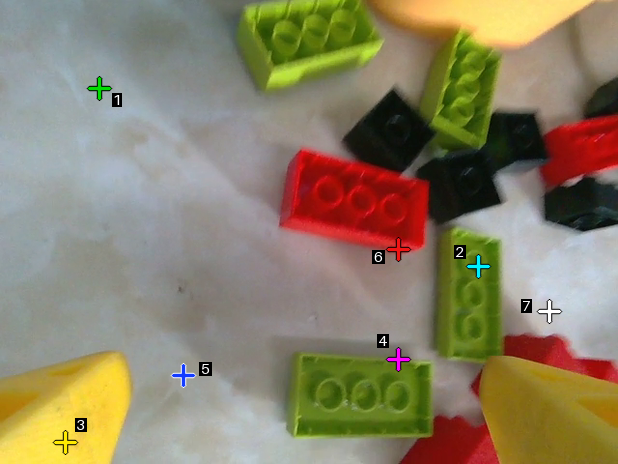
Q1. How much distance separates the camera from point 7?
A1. around 21.8 cm

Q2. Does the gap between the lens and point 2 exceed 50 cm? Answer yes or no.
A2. no

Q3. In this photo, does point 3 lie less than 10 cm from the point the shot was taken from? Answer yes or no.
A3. yes

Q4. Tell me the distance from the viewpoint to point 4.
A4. around 18.0 cm

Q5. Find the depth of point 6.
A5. around 17.7 cm

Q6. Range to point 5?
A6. around 14.8 cm

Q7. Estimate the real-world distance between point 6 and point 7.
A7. around 11.4 cm

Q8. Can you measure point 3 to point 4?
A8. around 14.3 cm

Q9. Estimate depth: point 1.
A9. around 16.0 cm

